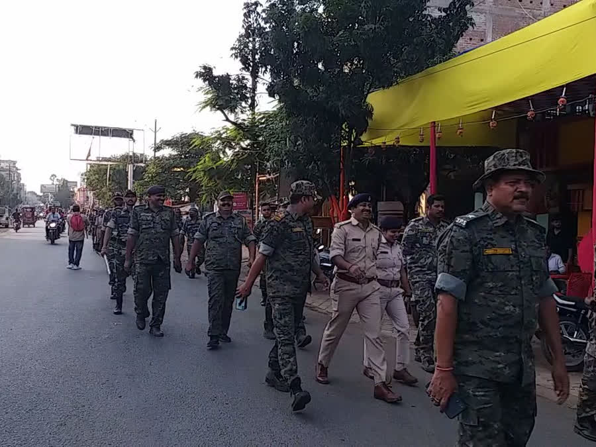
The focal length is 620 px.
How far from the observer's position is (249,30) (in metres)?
12.0

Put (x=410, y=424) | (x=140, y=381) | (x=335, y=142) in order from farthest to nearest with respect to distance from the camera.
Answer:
(x=335, y=142)
(x=140, y=381)
(x=410, y=424)

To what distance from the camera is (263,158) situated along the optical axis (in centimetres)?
1707

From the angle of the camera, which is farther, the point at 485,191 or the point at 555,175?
the point at 555,175

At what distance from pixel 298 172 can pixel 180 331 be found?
480 cm

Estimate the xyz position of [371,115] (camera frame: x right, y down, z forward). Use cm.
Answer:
(129, -188, 1078)

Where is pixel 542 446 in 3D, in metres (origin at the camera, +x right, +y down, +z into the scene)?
(1.72, 1.57, 4.32)

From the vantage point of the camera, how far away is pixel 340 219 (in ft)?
39.5

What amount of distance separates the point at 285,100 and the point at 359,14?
75.0 inches

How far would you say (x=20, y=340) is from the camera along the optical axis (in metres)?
7.46

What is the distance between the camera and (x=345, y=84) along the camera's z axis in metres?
10.8

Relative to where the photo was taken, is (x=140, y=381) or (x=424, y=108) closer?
(x=140, y=381)

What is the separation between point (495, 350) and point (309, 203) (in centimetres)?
279

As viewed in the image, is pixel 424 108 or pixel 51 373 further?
pixel 424 108

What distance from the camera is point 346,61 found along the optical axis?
35.8 feet

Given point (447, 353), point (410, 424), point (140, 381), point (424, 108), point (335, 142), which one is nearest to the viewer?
point (447, 353)

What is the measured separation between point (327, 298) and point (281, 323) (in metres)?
6.62

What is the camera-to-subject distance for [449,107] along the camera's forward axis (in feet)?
28.3

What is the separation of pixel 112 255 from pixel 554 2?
1829cm

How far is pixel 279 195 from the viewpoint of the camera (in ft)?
51.9

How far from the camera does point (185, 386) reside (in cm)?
564

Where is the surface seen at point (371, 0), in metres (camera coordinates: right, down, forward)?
(1.22, -3.67, 10.20)

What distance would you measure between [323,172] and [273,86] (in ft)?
6.41
